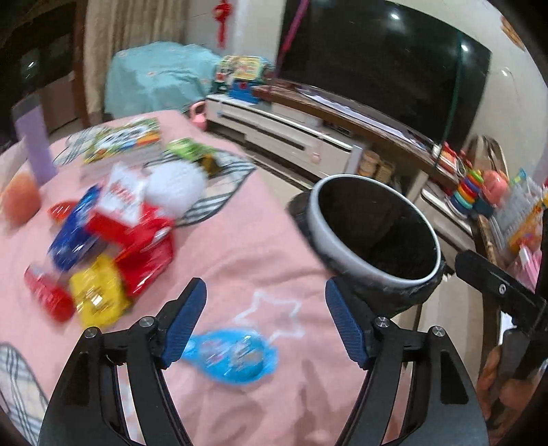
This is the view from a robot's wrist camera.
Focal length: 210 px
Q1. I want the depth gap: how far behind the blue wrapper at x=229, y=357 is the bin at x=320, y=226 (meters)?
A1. 0.086

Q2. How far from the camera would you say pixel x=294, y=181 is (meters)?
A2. 1.192

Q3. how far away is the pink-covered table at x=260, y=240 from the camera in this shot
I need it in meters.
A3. 0.229

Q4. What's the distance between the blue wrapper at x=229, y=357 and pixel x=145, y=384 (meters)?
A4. 0.102

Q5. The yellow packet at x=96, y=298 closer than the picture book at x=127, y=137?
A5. yep

